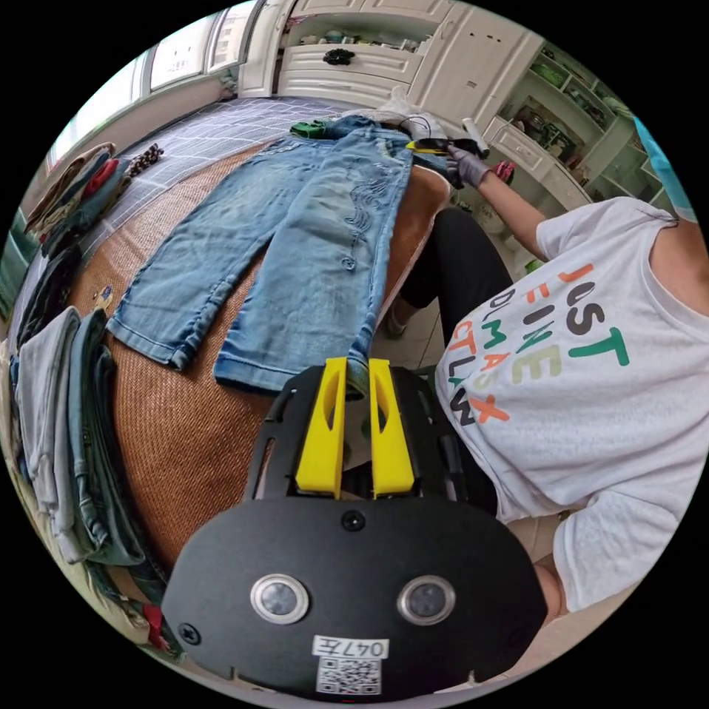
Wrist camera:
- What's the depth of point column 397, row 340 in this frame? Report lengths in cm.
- The depth is 96.7 cm.
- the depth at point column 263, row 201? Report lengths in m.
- 0.358 m.
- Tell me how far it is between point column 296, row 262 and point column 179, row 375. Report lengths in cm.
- Approximately 22.9 cm.
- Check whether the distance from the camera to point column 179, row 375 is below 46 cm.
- yes
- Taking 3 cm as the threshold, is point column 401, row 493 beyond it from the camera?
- yes
